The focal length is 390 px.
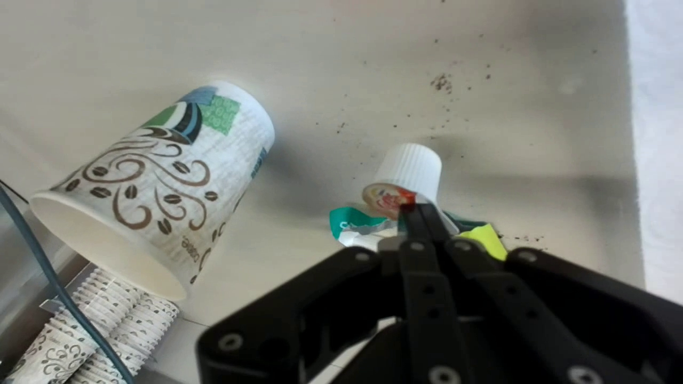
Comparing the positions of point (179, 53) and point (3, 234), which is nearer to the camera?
point (179, 53)

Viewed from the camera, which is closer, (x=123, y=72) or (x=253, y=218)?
(x=123, y=72)

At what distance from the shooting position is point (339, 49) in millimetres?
192

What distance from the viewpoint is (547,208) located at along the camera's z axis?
0.702 ft

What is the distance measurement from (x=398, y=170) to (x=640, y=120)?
9.9cm

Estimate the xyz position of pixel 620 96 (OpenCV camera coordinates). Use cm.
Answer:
(11.0, -3.9, 15.6)

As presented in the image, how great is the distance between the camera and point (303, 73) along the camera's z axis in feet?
0.69

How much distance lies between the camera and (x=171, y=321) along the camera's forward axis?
70.7cm

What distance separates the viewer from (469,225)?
0.24 meters

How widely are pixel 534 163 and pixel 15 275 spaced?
74.5 cm

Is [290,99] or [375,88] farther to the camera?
[290,99]

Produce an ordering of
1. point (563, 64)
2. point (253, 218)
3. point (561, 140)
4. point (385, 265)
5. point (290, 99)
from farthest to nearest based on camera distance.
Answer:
1. point (253, 218)
2. point (290, 99)
3. point (561, 140)
4. point (563, 64)
5. point (385, 265)

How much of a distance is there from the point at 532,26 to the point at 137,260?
21.5 centimetres

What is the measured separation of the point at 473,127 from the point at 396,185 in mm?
56

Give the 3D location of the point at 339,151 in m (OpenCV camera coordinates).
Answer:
(-0.003, -0.026, 0.246)

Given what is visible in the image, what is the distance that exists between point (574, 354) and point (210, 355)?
71mm

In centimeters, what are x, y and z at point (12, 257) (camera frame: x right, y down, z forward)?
(-51.0, 9.9, 60.2)

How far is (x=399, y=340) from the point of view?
87 mm

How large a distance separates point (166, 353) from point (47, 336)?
0.18 metres

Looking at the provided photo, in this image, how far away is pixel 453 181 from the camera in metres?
0.23

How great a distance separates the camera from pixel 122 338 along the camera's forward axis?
62.7 centimetres

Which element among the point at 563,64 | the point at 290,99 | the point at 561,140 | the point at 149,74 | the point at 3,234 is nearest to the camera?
the point at 563,64

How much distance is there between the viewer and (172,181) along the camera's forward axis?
18.7 cm
